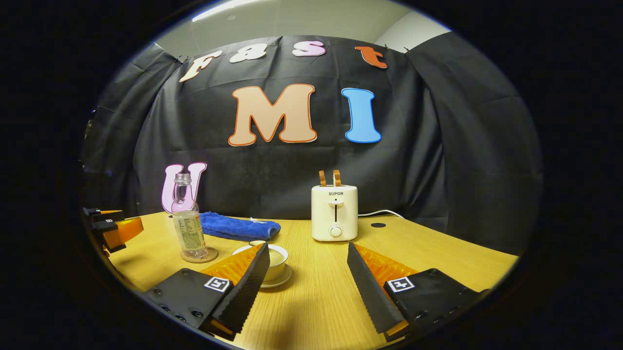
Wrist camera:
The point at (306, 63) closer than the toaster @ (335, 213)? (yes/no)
no
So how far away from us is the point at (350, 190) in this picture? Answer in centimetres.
39.4
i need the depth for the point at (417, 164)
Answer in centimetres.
60.2
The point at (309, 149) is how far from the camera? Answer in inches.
25.3
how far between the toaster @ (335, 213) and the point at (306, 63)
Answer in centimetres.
84.8
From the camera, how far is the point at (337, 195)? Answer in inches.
15.5
